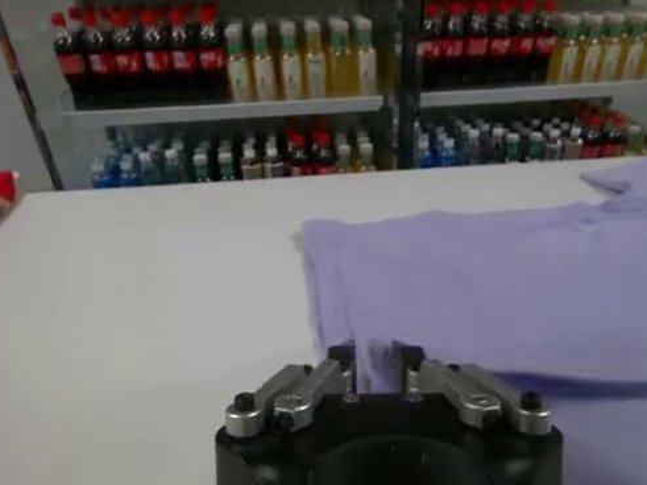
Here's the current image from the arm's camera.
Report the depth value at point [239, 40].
roughly 1.182m
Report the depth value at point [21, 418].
roughly 0.258m
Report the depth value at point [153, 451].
roughly 0.234m
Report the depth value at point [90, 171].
roughly 1.341m
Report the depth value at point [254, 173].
roughly 1.320m
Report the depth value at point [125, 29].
roughly 1.153m
